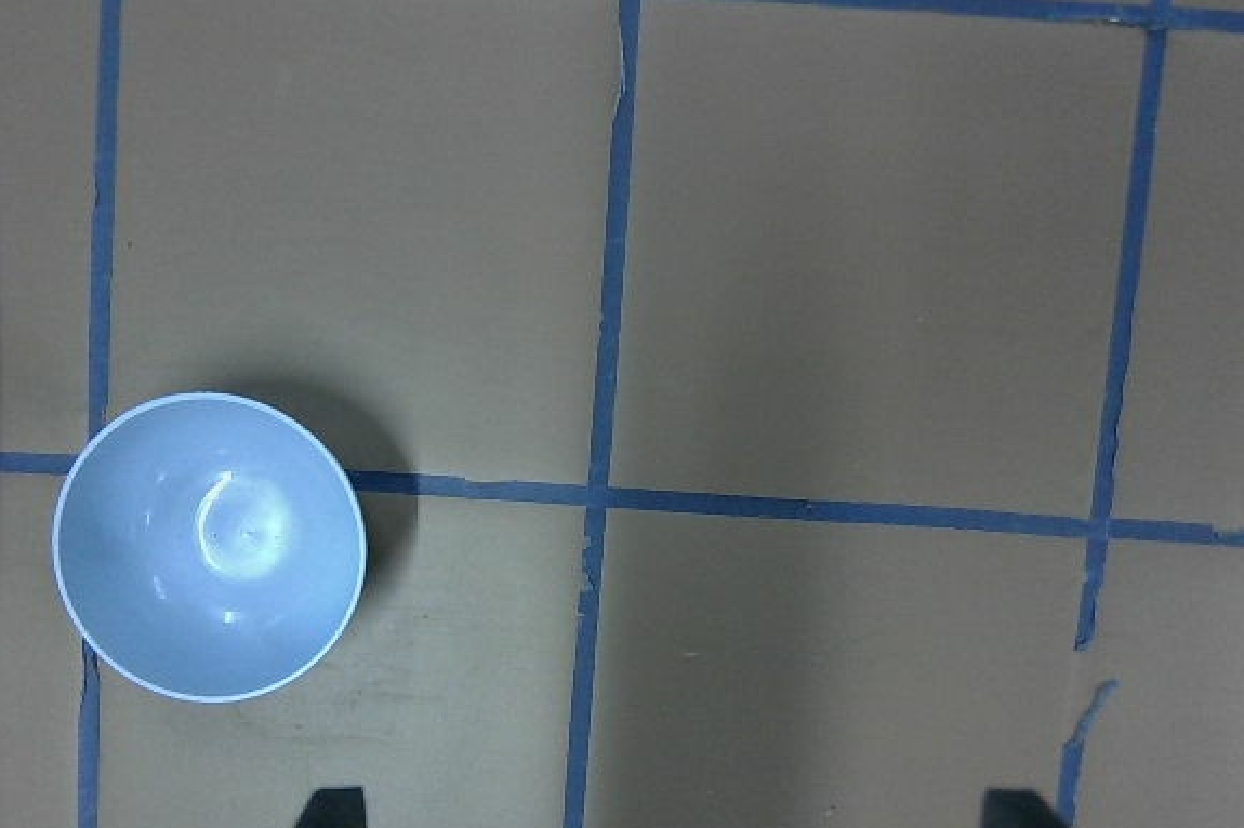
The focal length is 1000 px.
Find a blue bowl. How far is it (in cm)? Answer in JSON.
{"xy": [208, 528], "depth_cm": 48.9}
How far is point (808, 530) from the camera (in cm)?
48.6
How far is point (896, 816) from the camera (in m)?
0.50
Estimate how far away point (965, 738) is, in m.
0.49
